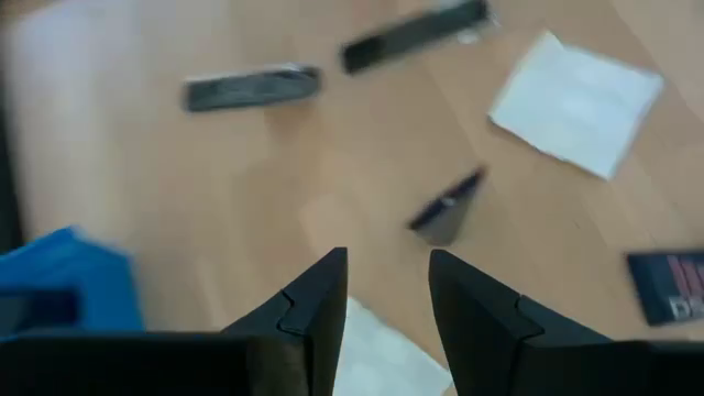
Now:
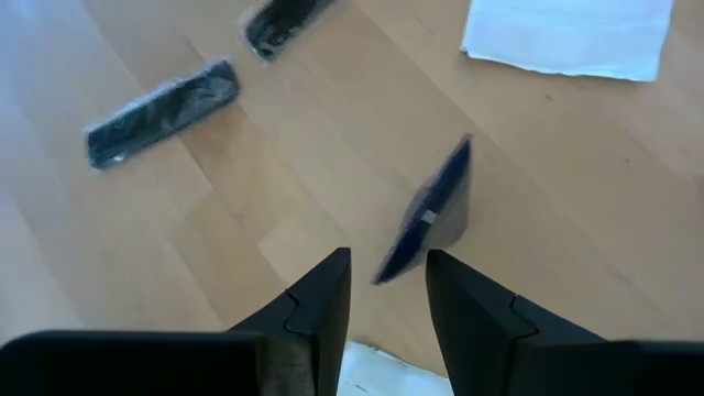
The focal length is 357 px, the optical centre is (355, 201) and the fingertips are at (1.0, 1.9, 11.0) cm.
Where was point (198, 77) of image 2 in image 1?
[290, 70]
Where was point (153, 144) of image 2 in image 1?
[239, 108]
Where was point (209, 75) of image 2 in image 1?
[300, 72]
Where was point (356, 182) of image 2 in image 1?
[387, 183]
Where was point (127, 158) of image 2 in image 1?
[213, 112]
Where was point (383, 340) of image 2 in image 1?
[372, 304]
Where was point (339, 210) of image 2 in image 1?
[368, 200]
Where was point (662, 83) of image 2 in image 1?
[614, 185]
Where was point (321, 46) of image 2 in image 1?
[394, 79]
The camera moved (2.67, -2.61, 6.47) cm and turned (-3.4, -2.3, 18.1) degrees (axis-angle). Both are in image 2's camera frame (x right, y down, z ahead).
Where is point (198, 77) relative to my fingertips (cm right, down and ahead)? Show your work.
In image 1: (290, 70)
Lens distortion: small
Corrected for the turn = (290, 70) rotated by (3.4, 2.3, -18.1) degrees = (262, 72)
Disparity in x = 262 - 198 = 64 px
Pixels from centre = 262 - 355 = -93 px
Depth = (focal length × move right - pixels from centre × move ahead) / disparity = (357 × 2.67 - (-93) × 6.47) / 64 = (953.19 - (-601.71)) / 64 = 1554.9 / 64 = 24.3 cm
Right of the camera = (x - centre x) × depth / focal length = (198 - 355) × 24.3 / 357 = -10.7 cm
Down from the camera = (y - centre y) × depth / focal length = (77 - 201) × 24.3 / 357 = -8.4 cm
Offset = (right, down, depth) - fingertips = (-10.7, -8.4, 24.3) - (1.0, 1.9, 11.0) = (-11.7, -10.3, 13.3) cm
If I closed now, would that point be between the fingertips? no
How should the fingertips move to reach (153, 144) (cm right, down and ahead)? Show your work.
In image 1: (239, 108)
Lens distortion: small
Corrected for the turn = (239, 108) rotated by (3.4, 2.3, -18.1) degrees = (227, 126)
Disparity in x = 227 - 153 = 74 px
Pixels from centre = 227 - 355 = -128 px
Depth = (focal length × move right - pixels from centre × move ahead) / disparity = (357 × 2.67 - (-128) × 6.47) / 74 = (953.19 - (-828.16)) / 74 = 1781.35 / 74 = 24.1 cm
Right of the camera ≈ -13.8 cm
Down from the camera ≈ -3.9 cm
Offset = (right, down, depth) - fingertips = (-13.8, -3.9, 24.1) - (1.0, 1.9, 11.0) = (-14.8, -5.8, 13.1) cm
If I closed now, would that point be between the fingertips? no
